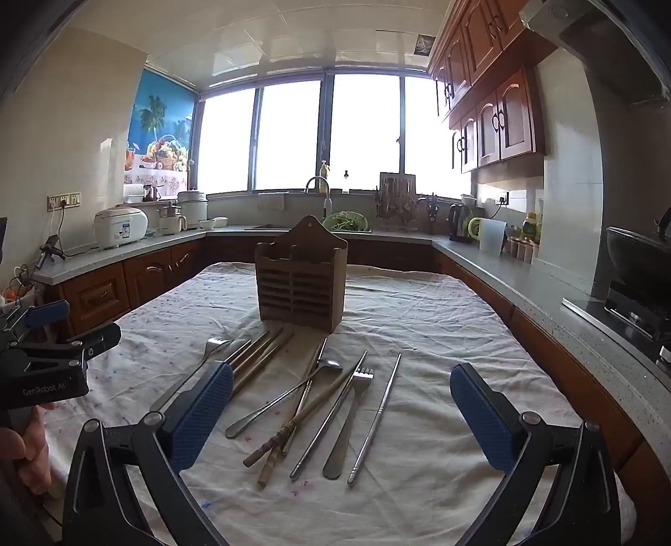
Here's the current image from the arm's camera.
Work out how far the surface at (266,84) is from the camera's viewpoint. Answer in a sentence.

The depth is 1803 mm.

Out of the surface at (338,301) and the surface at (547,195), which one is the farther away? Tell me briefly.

The surface at (547,195), by depth.

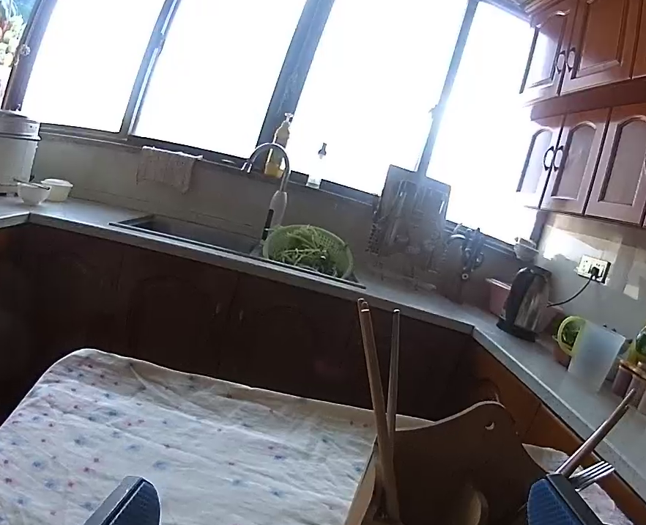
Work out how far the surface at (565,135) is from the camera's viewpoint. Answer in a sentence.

The depth is 1542 mm.

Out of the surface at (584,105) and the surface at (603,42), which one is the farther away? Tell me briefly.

The surface at (584,105), by depth.

